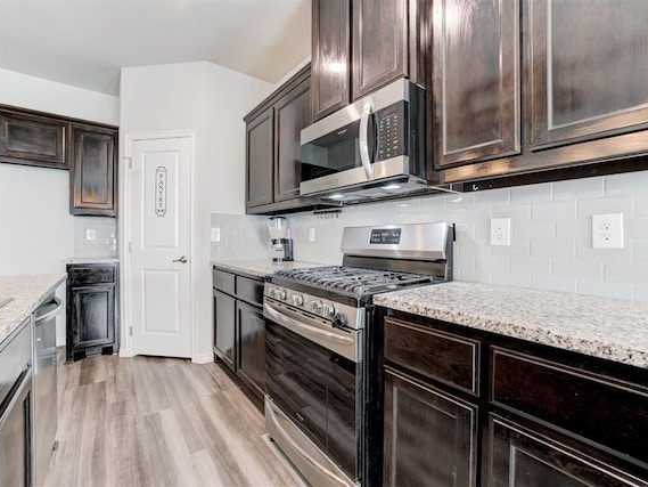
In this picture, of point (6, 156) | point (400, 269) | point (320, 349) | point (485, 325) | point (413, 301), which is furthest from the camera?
point (6, 156)

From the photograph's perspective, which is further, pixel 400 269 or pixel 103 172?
pixel 103 172

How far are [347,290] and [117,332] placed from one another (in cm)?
290

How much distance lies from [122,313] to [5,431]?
242 cm

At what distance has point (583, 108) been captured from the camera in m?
0.96

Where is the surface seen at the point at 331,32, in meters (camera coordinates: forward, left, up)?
(1.78, -0.04, 1.16)

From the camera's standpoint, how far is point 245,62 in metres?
3.01

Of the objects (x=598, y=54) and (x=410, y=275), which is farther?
(x=410, y=275)

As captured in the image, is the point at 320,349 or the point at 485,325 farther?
the point at 320,349

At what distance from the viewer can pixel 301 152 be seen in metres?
2.04

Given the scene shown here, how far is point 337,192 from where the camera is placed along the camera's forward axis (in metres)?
1.82

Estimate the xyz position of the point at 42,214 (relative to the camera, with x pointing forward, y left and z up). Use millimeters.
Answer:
(3244, 2846, 288)

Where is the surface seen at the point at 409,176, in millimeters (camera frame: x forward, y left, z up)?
(1382, -363, 285)

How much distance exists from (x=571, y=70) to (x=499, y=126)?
0.77ft

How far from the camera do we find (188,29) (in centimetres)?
252

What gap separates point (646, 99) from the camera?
2.81 ft

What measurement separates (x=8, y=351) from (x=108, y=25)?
2.60 m

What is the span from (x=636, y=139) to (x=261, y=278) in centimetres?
177

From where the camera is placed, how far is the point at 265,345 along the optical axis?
6.32 ft

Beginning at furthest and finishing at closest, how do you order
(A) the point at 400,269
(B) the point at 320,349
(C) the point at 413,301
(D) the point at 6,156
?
(D) the point at 6,156 → (A) the point at 400,269 → (B) the point at 320,349 → (C) the point at 413,301

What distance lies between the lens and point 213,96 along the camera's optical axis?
3.06 m

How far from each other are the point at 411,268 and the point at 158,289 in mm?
2419

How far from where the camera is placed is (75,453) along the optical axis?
170 centimetres
